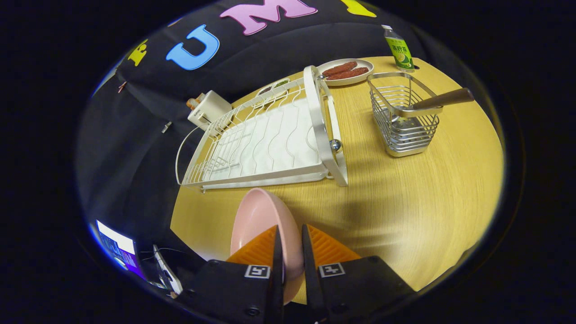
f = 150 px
Prompt: how far away is pixel column 345, row 76 from the camera in this shot
Response: 308 mm

Prompt: Give a pixel on a white dish rack, and its distance along the optical axis in millimetres.
Response: column 270, row 144, 325 mm

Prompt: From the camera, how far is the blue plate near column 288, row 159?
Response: not in the image

Prompt: Can you tell how far pixel column 240, row 101 is from the camera?
Response: 642 mm

